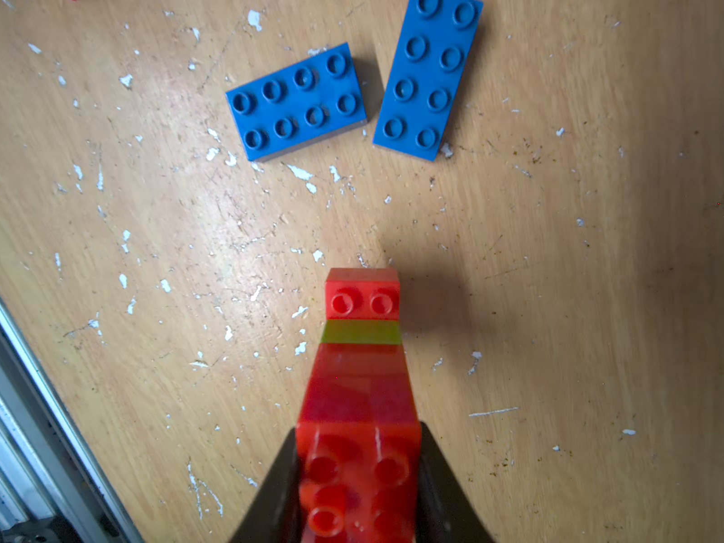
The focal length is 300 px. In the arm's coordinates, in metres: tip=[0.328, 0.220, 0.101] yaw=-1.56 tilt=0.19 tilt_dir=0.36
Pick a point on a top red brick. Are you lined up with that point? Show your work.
Top red brick: pixel (358, 451)
Going straight down, the gripper lands at: (349, 443)
Offset right in the image ≈ 0.003 m
Offset up in the image ≈ 0.016 m (measured parallel to the ground, though from here the point appears below the landing spot)
Image right, in the arm's axes = (cos(yaw), sin(yaw)) = (cos(-1.56), sin(-1.56)) = (0.011, -1.000)
Image up, in the arm's axes = (-sin(yaw), cos(yaw)) = (1.000, 0.011)
Move = offset right · image right + offset up · image up = 0.003 · (0.011, -1.000) + 0.016 · (1.000, 0.011) = (0.016, -0.003) m
New position = tip + move = (0.328, 0.220) + (0.016, -0.003) = (0.344, 0.217) m
Distance to move = √(0.016² + (-0.003)²) = 0.016 m
Lined up (within 0.02 m)? 0.016 < 0.02, so yes
